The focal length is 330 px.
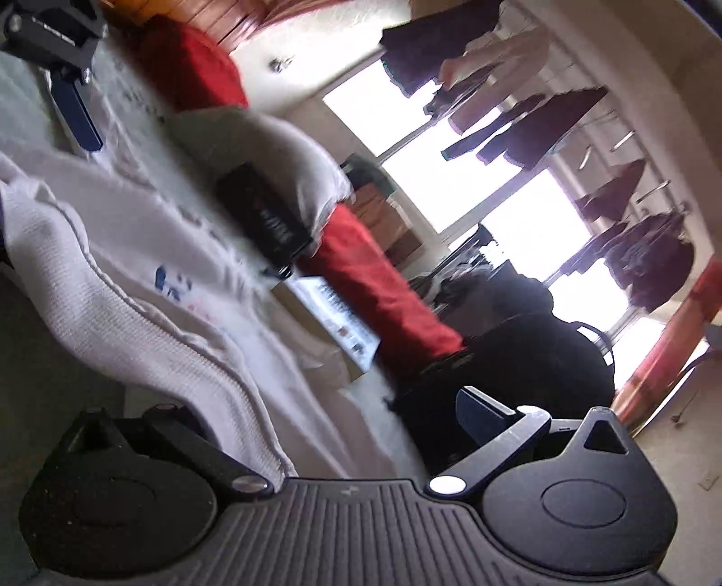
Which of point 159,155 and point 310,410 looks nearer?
point 310,410

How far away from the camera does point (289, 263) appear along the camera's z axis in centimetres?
58.7

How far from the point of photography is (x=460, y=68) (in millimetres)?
1220

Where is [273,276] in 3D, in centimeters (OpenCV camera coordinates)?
(-12.5, -5.6, 53.8)

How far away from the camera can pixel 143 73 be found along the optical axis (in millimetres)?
627

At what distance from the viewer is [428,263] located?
6.987ft

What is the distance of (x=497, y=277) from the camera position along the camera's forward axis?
67.70 inches

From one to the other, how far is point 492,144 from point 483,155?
8.8 centimetres

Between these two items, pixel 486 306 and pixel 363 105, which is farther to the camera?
pixel 363 105

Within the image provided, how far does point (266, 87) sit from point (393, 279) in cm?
184.2

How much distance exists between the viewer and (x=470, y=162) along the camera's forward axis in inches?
92.16

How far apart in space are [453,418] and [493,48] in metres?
1.75

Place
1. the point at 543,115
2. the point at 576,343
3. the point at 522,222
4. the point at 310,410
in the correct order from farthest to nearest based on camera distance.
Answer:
the point at 522,222 > the point at 543,115 > the point at 576,343 > the point at 310,410

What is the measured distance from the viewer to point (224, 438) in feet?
0.33

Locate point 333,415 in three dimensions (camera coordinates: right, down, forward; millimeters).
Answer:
(-16, 104, 320)

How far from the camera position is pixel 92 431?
6.6 cm

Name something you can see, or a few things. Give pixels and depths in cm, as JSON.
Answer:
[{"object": "hem", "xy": [149, 334], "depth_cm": 10.5}]

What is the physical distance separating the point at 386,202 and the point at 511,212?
3.994 ft
